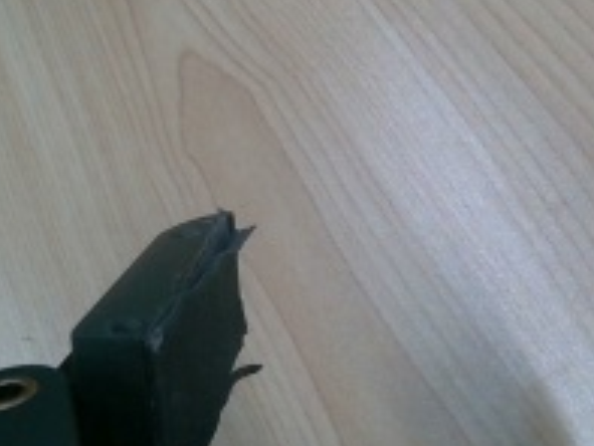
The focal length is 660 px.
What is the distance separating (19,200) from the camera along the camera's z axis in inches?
7.03

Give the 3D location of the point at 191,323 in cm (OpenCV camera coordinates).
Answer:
(-1.2, 1.2, 7.7)

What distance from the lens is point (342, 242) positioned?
0.16 metres

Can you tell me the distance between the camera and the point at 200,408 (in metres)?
0.08

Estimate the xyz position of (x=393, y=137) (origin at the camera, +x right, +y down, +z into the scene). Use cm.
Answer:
(2.5, -2.2, 16.8)

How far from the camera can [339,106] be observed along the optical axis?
0.17 m

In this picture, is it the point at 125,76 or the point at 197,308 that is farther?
the point at 125,76

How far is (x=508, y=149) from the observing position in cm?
16.1

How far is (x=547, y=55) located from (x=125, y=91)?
116mm

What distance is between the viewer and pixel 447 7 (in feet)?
0.60

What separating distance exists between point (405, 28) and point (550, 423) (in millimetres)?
112

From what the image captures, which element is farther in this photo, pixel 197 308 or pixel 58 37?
pixel 58 37

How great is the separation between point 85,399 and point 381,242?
3.78 inches

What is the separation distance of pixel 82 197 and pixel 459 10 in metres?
0.11

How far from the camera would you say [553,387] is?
0.13m

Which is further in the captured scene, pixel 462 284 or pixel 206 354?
pixel 462 284

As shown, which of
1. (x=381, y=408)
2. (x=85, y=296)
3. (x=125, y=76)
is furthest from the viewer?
(x=125, y=76)

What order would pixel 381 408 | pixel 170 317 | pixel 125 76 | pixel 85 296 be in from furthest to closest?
pixel 125 76 > pixel 85 296 > pixel 381 408 > pixel 170 317

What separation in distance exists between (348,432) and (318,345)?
0.02 meters

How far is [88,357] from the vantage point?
2.74 inches

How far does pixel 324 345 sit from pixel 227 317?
62mm

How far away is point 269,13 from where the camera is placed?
193 mm

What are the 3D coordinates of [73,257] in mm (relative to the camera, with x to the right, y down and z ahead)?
(-54, 8, 168)
